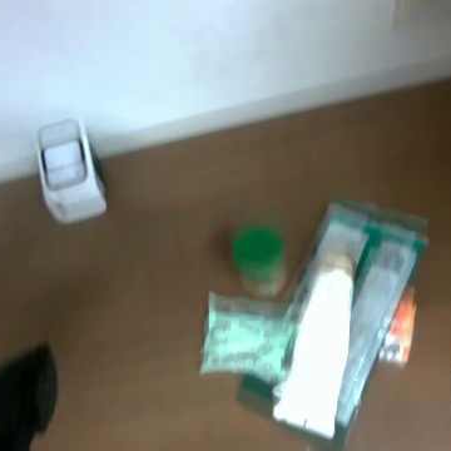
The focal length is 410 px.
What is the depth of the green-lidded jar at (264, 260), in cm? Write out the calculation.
Actual size ≈ 6.4 cm
Opposite edges: (234, 263), (284, 259)
Size in pixels = √((284 - 234)² + (263 - 259)²) = 50 px
Distance from the camera = focal length · actual size / size in pixels = 410 · 6.4 / 50 = 52.5 cm
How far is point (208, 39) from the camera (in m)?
0.633
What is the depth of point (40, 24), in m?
0.571
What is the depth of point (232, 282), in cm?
58.9
